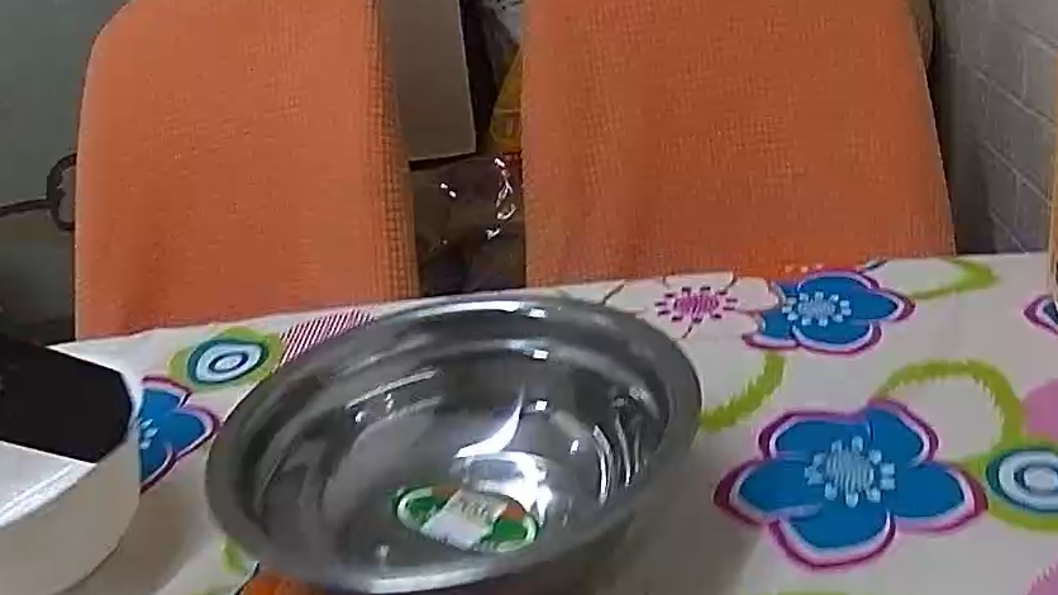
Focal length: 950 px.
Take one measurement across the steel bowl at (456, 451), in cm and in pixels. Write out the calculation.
Actual size ≈ 13.8 cm
Edges: (208, 485), (695, 431)
Size in the image = √((695 − 208)² + (485 − 431)²) = 490 px
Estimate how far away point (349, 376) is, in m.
0.310
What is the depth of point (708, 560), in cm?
27.2
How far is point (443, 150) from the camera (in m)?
1.065
